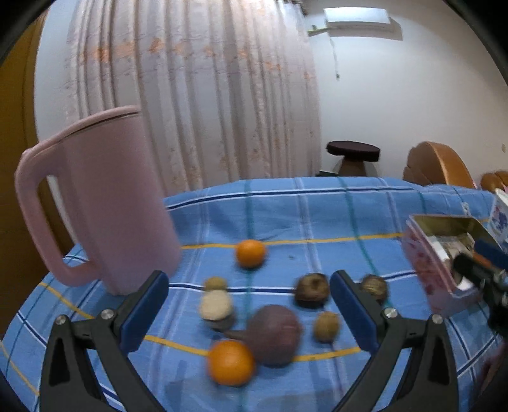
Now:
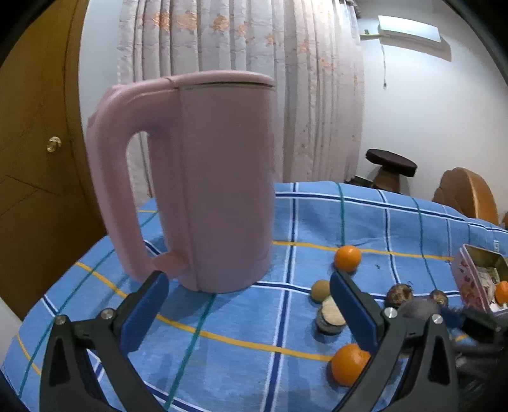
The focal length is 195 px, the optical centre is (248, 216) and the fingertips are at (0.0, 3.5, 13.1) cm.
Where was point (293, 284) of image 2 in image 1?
[192, 284]
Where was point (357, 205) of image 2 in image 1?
[266, 198]
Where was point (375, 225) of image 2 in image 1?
[287, 214]
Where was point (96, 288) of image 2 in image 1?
[47, 300]
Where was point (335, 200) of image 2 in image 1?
[242, 197]
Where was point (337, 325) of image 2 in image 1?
[213, 319]
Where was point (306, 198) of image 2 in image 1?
[213, 200]
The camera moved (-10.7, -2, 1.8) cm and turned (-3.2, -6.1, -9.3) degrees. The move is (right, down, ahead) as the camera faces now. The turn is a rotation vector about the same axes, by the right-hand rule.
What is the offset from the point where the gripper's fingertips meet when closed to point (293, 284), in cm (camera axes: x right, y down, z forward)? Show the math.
Match in image 1: (192, 284)
Lens distortion: too large to triangulate
Depth by eye ≈ 21.0 cm
Right of the camera ≈ 5.1 cm
Down from the camera ≈ 7.8 cm
From the fingertips = (right, down, depth) − fingertips = (5.1, 7.8, 21.0) − (0.0, 3.5, 13.1) = (5.1, 4.3, 7.9) cm
Between the fingers? no
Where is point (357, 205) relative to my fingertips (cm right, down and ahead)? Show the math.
Match in image 1: (266, 198)
Lens distortion: too large to triangulate
Depth by eye ≈ 26.5 cm
Right of the camera ≈ 16.9 cm
Down from the camera ≈ -1.7 cm
From the fingertips = (right, down, depth) − fingertips = (16.9, -1.7, 26.5) − (0.0, 3.5, 13.1) = (16.9, -5.2, 13.4) cm
Between the fingers? no
